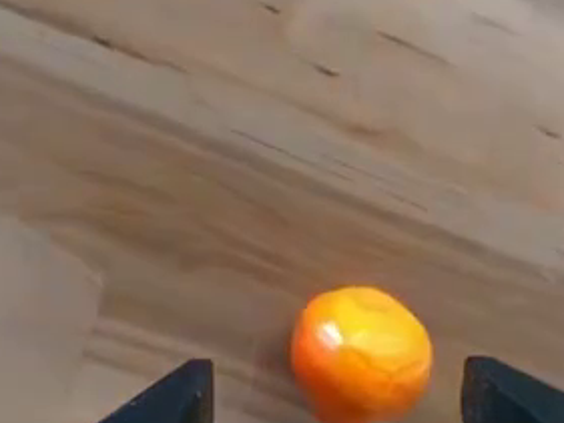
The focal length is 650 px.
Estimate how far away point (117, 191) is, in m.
0.151
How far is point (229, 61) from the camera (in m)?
0.150
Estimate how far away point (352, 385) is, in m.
0.144
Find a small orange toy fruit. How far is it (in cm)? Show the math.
Location: (362, 341)
Endpoints: (304, 389), (430, 356)
Span in pixels = √((430 − 304)² + (389 − 356)²) = 130 px
Physical span ≈ 3.0 cm
Distance from the camera = focal length × physical span / span in pixels = 650 × 3.0 / 130 = 15.0 cm
